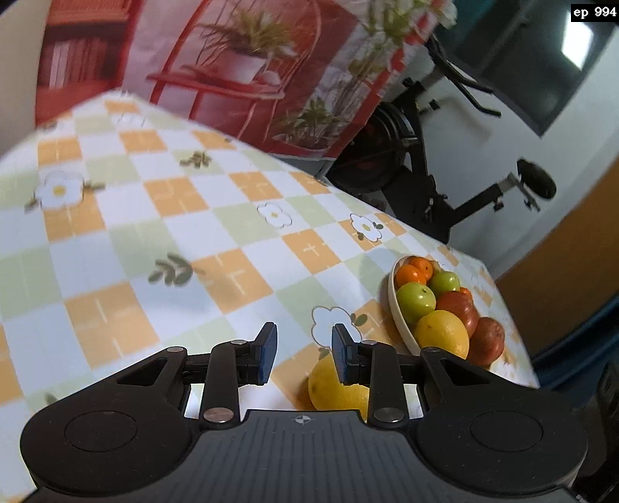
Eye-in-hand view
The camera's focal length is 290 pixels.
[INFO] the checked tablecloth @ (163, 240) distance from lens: 8.9 inches
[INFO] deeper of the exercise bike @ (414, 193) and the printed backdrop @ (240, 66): the exercise bike
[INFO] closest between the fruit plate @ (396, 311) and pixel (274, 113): the fruit plate @ (396, 311)
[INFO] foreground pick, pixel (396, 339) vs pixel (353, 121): pixel (396, 339)
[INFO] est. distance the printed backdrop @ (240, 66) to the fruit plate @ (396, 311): 28.4 inches
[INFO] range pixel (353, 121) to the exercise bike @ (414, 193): 16.6 inches
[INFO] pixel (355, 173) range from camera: 54.2 inches
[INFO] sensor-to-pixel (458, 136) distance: 48.3 inches
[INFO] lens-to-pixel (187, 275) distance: 8.6 inches
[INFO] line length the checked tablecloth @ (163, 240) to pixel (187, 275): 1.6 inches
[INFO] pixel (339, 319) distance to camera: 10.6 inches
